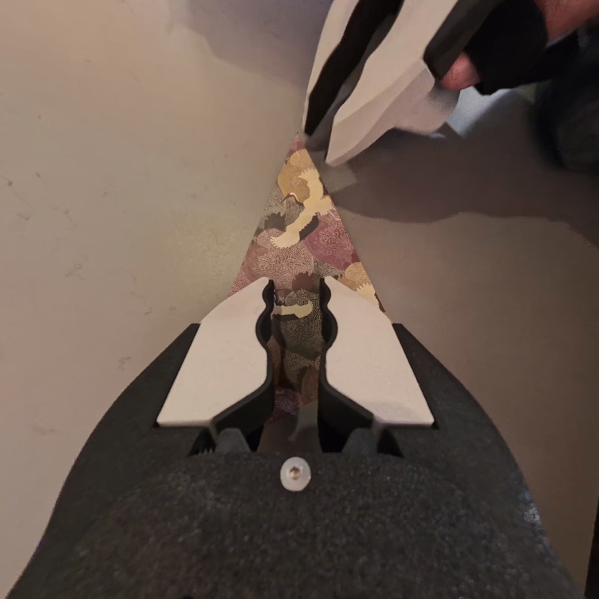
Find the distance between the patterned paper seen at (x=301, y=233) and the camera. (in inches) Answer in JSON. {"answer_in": 6.1}
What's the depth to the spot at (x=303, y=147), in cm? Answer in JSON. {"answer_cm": 16.5}
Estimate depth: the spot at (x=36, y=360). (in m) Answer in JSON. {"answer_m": 0.128}
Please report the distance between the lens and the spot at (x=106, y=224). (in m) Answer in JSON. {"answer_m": 0.143}
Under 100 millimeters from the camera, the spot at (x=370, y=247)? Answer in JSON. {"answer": false}
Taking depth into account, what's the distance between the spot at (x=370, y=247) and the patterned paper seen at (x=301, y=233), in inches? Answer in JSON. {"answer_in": 1.8}
